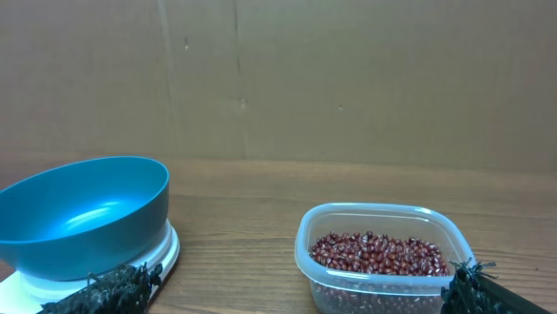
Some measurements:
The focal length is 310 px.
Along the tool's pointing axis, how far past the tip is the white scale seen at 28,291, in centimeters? About 13.9 centimeters.
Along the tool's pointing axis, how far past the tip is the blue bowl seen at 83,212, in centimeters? About 24.6 centimeters.
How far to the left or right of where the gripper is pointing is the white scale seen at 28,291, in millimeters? Left 256 millimeters.
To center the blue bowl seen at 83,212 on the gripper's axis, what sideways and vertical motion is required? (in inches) Left 10.6 inches and down 5.2 inches.
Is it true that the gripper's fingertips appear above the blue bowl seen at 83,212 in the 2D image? No.
